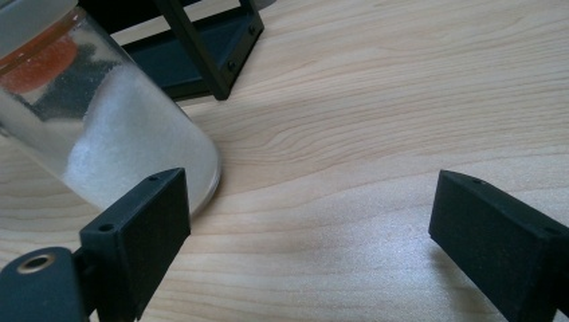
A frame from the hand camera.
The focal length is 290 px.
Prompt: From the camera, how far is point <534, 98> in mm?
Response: Approximately 178 mm.

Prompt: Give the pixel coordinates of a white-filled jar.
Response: <106, 126>

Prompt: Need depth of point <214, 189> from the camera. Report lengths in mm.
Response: Maybe 211 mm.

